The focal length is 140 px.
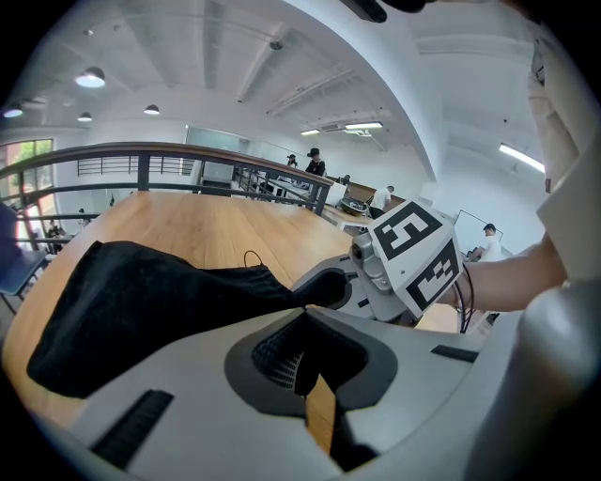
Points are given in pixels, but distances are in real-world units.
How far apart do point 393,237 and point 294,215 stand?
63.1 centimetres

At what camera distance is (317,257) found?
1.304 ft

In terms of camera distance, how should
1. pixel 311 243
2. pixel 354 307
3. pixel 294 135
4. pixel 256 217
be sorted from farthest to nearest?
pixel 294 135 → pixel 256 217 → pixel 311 243 → pixel 354 307

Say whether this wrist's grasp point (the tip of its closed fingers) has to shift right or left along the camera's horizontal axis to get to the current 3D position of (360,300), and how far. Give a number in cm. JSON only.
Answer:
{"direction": "right", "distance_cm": 4.8}

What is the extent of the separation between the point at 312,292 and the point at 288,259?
17.1 cm

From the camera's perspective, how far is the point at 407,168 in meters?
3.327

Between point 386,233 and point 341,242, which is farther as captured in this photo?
point 341,242

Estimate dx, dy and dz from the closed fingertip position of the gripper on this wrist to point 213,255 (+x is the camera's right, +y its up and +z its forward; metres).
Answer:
(-0.195, 0.019, 0.164)

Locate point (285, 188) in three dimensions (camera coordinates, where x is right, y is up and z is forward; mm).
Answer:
(-200, 660, 1783)

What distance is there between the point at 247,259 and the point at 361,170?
535.7 cm

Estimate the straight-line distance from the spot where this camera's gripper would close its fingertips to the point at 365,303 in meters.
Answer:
0.054

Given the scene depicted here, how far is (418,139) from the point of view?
146.2 centimetres

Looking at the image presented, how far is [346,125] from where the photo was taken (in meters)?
3.311

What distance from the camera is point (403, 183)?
137.25 inches

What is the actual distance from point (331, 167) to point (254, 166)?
17.591 feet

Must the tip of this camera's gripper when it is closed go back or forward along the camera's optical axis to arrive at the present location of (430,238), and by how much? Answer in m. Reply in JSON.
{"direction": "back", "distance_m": 0.024}

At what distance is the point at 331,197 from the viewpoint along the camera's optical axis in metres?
1.543

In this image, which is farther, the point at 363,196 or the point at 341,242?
the point at 363,196

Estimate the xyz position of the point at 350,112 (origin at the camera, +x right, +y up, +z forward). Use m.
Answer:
(1.409, 3.619, 3.125)

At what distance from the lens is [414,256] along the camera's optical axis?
89 millimetres

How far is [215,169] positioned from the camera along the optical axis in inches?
198.28

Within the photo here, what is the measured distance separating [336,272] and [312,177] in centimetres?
100.0

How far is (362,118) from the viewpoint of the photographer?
3152 millimetres

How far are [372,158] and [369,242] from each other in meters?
5.341

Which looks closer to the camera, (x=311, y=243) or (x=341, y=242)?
(x=311, y=243)

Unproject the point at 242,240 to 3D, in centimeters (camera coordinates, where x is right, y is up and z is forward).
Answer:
(-15.5, -0.5, 36.0)

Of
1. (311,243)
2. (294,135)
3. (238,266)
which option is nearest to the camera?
(238,266)
